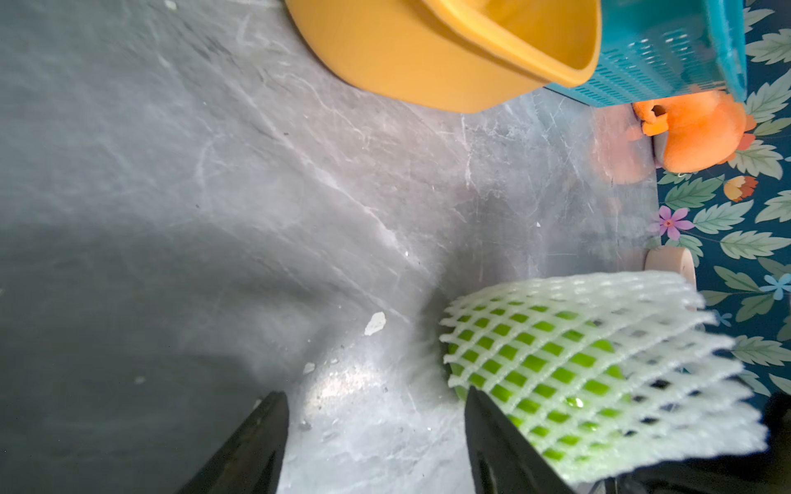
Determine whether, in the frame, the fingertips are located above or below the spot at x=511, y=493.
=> above
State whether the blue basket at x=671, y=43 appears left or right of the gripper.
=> right
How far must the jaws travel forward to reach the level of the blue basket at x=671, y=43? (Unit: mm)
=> approximately 140 mm
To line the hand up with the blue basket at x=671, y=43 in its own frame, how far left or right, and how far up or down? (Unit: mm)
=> right: 176 mm, up: 116 mm
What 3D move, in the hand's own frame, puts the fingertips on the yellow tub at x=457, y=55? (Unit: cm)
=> right: 2.9 cm, up: 10.2 cm, forward: 6.5 cm
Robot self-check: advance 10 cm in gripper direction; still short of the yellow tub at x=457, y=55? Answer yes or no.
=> no
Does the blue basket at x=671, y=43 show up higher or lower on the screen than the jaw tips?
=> higher
